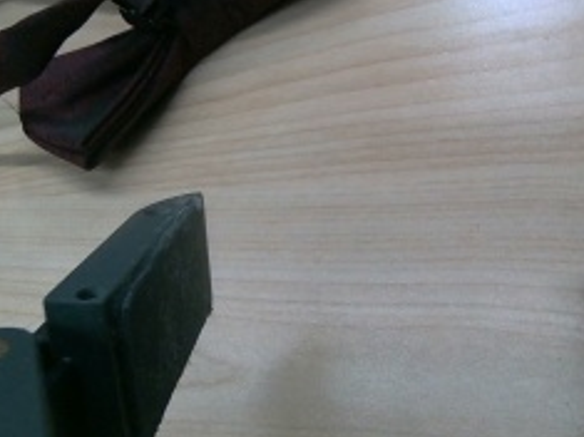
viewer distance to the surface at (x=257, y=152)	15.3 centimetres
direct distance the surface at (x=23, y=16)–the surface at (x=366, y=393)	21.3 centimetres
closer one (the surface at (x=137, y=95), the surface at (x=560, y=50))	the surface at (x=560, y=50)
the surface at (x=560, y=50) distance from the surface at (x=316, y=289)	9.2 centimetres
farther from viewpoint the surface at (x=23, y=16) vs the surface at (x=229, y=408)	the surface at (x=23, y=16)
